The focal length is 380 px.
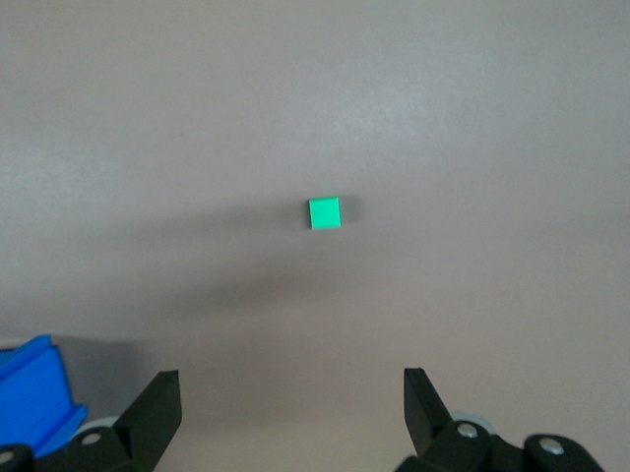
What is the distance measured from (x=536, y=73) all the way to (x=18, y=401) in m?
0.753

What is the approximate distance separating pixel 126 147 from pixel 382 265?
0.366 m

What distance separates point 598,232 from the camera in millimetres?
492

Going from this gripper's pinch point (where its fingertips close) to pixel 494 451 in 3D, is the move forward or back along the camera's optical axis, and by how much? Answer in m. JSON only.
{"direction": "back", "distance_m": 0.065}

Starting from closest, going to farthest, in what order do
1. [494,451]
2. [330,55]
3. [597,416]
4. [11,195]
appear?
[494,451] → [330,55] → [11,195] → [597,416]

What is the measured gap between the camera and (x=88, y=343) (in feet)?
1.787

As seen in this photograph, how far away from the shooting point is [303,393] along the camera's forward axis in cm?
55.4

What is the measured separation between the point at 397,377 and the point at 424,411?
0.459 meters

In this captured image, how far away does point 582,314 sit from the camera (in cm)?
51.7

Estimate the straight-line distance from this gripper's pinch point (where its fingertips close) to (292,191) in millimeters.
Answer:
349

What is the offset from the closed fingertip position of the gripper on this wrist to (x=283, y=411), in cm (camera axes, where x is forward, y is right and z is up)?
(39.7, -4.0, -19.8)

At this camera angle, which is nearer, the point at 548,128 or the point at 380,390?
the point at 548,128

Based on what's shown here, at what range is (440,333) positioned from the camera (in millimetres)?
528

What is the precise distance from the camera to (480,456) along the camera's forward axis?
3.68 inches

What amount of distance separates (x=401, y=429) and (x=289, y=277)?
11.23 inches

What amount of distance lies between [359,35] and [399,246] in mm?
263

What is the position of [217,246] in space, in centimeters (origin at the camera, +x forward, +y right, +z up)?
(50.9, -13.4, -1.2)

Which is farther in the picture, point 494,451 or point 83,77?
point 83,77

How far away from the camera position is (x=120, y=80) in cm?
46.6

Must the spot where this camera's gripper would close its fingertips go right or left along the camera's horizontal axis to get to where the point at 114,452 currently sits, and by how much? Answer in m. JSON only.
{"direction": "left", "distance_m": 0.041}

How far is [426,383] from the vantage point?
13.3 centimetres

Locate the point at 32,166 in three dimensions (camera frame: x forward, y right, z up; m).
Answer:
(0.492, -0.371, 0.093)

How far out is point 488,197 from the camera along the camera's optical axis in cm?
48.6

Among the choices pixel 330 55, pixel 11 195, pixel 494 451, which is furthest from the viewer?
pixel 11 195

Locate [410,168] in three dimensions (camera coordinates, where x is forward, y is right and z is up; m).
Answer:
(0.481, 0.118, 0.087)

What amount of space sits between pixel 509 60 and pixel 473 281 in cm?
27.9

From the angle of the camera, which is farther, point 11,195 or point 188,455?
point 188,455
